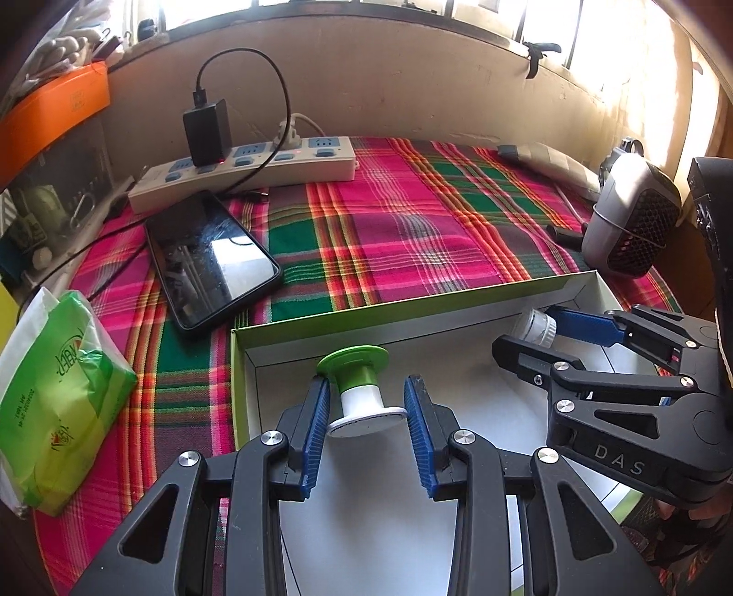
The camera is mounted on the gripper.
the charger at (206, 134)–the spool at (353, 360) distance	260mm.
the black phone at (211, 262) camera range	170mm.
range to the charger at (206, 134)	203mm.
more distant: the point at (397, 482) or the point at (168, 152)	The point at (168, 152).
distance from camera to the spool at (353, 360)	117mm.
distant one of the point at (362, 546), the point at (365, 116)	The point at (365, 116).
farthest of the point at (522, 292) and the point at (460, 473)	The point at (522, 292).
range to the point at (409, 419)	104mm.
